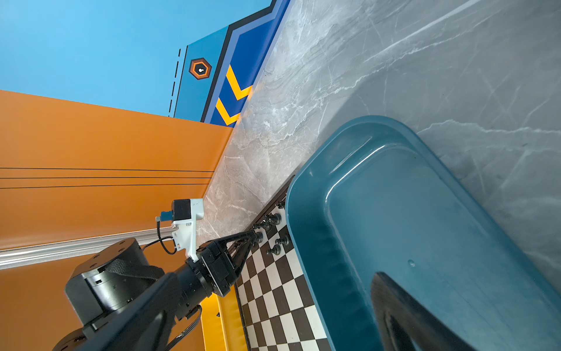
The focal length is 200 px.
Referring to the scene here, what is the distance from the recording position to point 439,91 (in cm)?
17.9

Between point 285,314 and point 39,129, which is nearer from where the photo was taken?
point 285,314

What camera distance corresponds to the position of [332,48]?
278mm

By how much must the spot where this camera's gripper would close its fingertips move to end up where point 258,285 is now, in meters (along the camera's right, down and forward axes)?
(-0.030, 0.159, 0.290)

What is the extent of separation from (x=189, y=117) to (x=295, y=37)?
315 millimetres

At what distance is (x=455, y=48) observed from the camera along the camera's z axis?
0.561 ft

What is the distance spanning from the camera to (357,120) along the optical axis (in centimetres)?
17.1

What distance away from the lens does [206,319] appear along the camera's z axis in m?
0.529

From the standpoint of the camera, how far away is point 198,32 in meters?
0.374

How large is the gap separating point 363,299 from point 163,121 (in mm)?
525

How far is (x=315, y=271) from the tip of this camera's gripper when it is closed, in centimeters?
14.9

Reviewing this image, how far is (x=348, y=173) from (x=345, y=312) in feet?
0.472

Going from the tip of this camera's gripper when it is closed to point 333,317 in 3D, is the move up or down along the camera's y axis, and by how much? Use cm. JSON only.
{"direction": "down", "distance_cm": 9.1}

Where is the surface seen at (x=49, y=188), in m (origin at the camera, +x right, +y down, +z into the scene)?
(-0.589, 0.044, 0.517)

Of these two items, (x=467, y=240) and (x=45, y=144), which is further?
(x=45, y=144)

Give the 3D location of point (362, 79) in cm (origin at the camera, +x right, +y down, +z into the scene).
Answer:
(10.8, -10.3, 24.0)

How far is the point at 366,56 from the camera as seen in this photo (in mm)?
237

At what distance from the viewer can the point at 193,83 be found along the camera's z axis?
0.444m

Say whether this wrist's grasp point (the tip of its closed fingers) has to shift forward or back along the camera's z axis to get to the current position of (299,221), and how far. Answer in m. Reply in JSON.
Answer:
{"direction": "forward", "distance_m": 0.156}

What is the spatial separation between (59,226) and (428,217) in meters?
0.968

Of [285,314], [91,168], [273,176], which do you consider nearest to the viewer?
[285,314]

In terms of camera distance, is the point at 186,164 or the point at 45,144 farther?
the point at 186,164

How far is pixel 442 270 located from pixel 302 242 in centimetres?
13.0

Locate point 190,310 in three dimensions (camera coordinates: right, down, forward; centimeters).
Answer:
(-11.4, 17.9, 26.9)

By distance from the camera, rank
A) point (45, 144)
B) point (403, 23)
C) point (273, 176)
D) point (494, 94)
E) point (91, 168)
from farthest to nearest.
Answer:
point (91, 168), point (45, 144), point (273, 176), point (403, 23), point (494, 94)

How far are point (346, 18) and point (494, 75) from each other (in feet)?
0.578

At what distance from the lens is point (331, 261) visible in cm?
23.9
